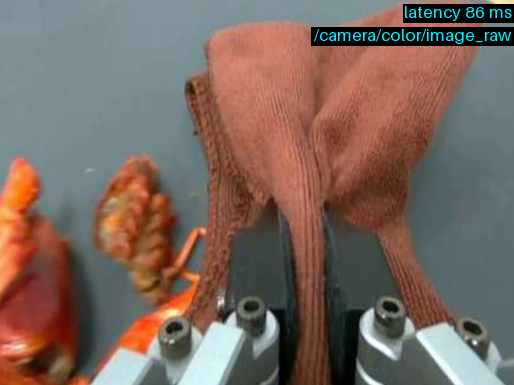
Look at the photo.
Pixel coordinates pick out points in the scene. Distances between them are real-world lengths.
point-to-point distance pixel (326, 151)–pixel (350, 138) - 1.1 cm
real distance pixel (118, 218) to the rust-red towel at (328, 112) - 8.5 cm
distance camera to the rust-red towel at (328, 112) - 15.1 cm
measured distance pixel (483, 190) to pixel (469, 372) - 10.5 cm
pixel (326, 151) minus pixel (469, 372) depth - 7.5 cm
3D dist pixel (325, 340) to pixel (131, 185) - 9.0 cm
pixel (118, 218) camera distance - 14.4 cm
